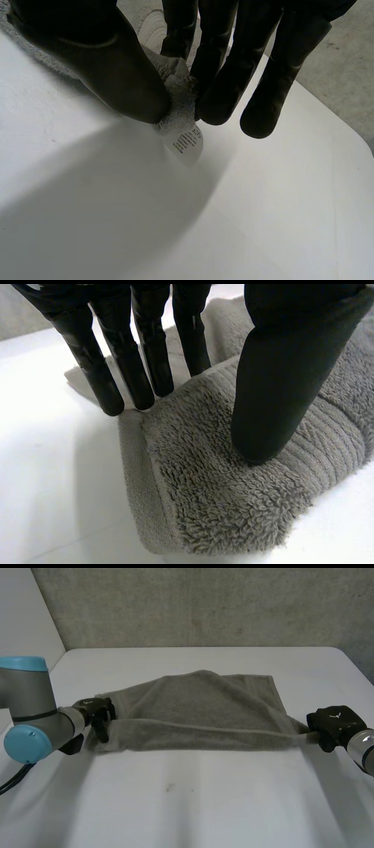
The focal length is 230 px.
I'd like to know which is nearer the camera: the spot at pixel (230,172) or the spot at pixel (63,116).
=> the spot at pixel (63,116)
Tell me which of the spot at pixel (36,83) and the spot at pixel (233,146) is more distant from the lens.
=> the spot at pixel (233,146)
What's the straight distance from the spot at pixel (63,116) over to the spot at pixel (233,146)?
=> 156 mm
how far past the spot at pixel (111,176) is the spot at pixel (271,214), depth-wise
=> 55 mm
how far away is the spot at pixel (295,113) from the camera in this shot
=> 414 mm
How far is the spot at pixel (271,214) to the spot at pixel (111,176)?
=> 140 mm
